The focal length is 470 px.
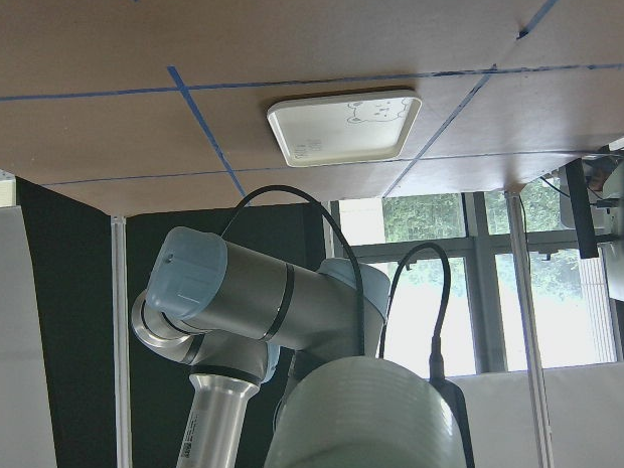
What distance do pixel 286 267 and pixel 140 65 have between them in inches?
11.49

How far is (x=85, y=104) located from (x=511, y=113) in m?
0.645

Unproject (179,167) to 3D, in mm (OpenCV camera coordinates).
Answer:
(-266, -134, 942)

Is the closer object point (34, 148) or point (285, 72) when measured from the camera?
point (285, 72)

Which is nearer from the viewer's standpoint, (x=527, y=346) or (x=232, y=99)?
(x=232, y=99)

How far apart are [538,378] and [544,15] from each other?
1097mm

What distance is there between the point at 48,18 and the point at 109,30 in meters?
0.052

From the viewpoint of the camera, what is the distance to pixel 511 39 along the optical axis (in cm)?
52.9

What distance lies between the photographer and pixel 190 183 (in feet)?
3.540

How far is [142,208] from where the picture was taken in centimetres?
132.7

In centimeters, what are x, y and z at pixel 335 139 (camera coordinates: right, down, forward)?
(4.2, -16.7, 82.4)

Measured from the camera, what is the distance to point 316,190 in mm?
1256

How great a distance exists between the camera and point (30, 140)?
0.731m

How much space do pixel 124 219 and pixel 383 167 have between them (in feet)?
2.591

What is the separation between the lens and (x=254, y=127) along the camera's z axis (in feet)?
2.440

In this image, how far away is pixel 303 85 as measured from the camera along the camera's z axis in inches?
23.78

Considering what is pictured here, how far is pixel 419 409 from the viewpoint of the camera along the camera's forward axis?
252mm

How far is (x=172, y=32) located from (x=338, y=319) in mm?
327

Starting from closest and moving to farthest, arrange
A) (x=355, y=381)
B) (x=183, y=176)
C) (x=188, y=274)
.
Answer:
(x=355, y=381) → (x=188, y=274) → (x=183, y=176)

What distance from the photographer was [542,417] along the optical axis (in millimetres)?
1274

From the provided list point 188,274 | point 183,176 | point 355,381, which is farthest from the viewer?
point 183,176

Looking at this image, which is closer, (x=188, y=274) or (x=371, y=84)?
(x=188, y=274)

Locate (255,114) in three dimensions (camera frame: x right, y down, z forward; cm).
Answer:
(-8.4, -17.7, 69.2)
